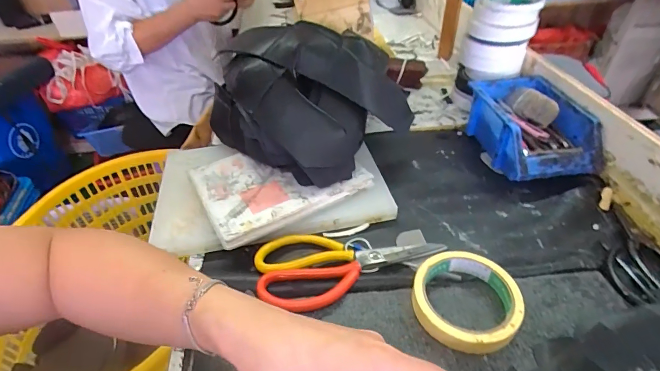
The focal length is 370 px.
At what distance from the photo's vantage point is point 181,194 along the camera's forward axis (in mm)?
471

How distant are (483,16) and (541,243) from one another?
0.373 m

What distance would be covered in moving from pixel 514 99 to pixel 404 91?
0.721 feet

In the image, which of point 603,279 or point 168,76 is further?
point 168,76

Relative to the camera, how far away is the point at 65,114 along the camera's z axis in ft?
6.380

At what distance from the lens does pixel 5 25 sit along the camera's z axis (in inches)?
69.33

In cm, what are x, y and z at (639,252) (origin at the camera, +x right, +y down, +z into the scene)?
(34.2, 7.4, 40.7)

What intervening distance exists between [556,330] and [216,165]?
0.435 meters

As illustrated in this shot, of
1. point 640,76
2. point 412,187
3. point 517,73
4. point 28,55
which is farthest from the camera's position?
point 640,76

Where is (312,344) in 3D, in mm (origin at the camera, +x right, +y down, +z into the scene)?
(-10, 86, 200)

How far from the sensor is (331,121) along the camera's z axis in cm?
48.8

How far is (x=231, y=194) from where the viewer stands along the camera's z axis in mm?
464

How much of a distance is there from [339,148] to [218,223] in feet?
0.589

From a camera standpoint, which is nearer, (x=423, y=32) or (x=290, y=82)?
(x=290, y=82)

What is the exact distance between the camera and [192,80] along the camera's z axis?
1095 mm

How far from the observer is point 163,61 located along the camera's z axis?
1027mm

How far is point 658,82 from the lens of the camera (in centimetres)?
215.1

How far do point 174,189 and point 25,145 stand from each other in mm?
1634

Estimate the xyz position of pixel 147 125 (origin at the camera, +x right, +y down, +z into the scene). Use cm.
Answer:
(-91.5, -30.0, 185.0)

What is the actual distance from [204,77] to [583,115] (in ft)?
3.133

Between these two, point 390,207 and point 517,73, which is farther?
point 517,73

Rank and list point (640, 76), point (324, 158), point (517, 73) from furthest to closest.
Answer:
point (640, 76)
point (517, 73)
point (324, 158)

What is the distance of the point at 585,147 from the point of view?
50.2cm
